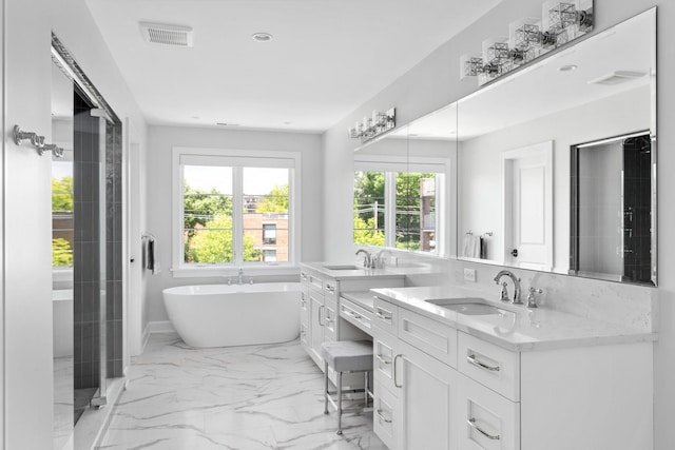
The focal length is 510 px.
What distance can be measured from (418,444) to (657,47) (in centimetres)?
192

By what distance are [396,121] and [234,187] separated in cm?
290

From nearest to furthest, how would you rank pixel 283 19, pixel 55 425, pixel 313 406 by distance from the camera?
1. pixel 55 425
2. pixel 283 19
3. pixel 313 406

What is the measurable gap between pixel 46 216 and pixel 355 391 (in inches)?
90.2

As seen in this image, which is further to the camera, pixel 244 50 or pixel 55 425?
pixel 244 50

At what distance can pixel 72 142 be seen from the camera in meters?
2.66

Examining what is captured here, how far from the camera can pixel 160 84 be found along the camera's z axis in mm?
4277

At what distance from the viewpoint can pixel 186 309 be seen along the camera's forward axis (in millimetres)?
5262

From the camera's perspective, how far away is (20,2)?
168 centimetres

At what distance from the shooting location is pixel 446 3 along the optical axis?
270 cm

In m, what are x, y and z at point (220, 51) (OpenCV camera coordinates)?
(-0.79, -1.18, 3.43)

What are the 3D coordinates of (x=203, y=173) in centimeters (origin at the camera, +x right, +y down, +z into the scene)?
(-167, -64, 626)

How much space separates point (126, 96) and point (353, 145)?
215 centimetres

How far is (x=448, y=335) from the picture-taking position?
2.07 metres

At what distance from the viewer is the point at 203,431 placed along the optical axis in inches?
127

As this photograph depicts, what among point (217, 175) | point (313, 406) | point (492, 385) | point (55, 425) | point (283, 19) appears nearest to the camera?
point (492, 385)

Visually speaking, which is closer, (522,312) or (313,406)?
(522,312)

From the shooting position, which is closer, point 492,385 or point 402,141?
point 492,385

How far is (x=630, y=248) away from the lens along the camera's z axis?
192cm

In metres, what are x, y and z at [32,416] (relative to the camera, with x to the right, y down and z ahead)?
(-1.07, 0.68, 1.78)

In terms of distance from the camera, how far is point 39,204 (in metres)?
1.91

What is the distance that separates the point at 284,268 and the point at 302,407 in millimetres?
2946

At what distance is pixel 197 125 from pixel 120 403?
3411mm
